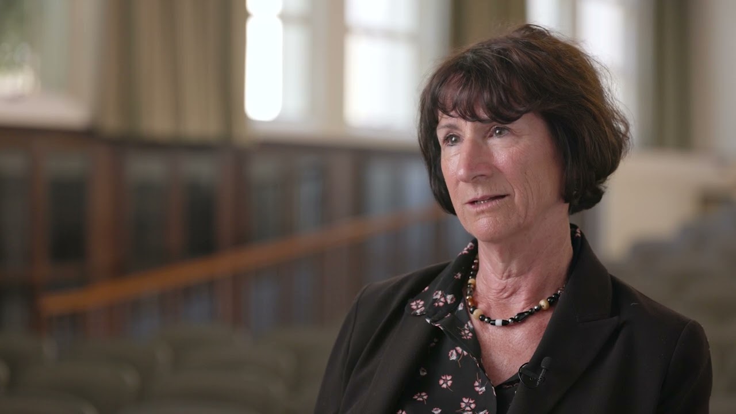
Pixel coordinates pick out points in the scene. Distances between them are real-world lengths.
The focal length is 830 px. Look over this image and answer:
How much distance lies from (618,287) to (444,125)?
0.39m

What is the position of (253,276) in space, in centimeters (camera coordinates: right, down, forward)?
(-91, 56, 659)

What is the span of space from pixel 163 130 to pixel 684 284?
3694mm

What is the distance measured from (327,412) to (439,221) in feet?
21.0

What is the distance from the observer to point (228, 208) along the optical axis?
6.59 metres

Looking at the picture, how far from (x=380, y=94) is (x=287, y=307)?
2278mm

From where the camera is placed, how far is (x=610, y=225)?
9344mm

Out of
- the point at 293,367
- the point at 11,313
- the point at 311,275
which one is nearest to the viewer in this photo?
the point at 293,367

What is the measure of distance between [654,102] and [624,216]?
2128mm

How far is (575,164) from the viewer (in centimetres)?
133

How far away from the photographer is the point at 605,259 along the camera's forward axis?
24.3 feet

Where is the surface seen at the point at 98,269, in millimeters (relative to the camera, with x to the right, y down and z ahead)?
(-1928, 451, 5934)

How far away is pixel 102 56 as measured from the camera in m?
5.95

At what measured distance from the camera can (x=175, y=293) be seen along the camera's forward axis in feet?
20.1

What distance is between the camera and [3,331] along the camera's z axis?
205 inches

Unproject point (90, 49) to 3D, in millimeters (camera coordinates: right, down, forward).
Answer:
(-2027, -1149, 6059)

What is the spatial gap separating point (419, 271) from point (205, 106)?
497 centimetres

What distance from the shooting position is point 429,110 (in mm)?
1431

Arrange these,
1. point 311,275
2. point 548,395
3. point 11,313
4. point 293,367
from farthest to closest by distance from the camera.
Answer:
point 311,275
point 11,313
point 293,367
point 548,395

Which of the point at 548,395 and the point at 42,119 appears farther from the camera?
the point at 42,119

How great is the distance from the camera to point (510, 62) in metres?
1.29

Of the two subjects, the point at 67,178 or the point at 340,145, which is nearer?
the point at 67,178

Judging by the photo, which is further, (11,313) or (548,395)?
(11,313)
